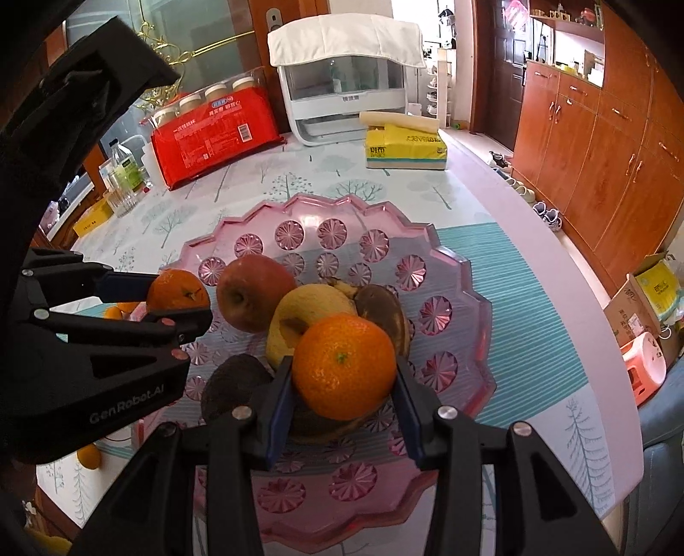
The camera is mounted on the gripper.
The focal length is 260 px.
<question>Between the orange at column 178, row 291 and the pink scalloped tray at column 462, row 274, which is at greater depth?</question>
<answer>pink scalloped tray</answer>
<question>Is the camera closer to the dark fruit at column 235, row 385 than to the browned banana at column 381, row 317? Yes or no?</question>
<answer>yes</answer>
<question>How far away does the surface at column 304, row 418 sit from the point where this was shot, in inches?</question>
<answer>5.8</answer>
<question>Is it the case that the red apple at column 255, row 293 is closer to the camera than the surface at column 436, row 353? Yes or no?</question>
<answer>no</answer>
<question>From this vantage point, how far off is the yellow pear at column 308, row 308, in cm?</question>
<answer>16.4</answer>
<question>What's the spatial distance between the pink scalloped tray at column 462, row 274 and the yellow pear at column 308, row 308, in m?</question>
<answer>0.106</answer>
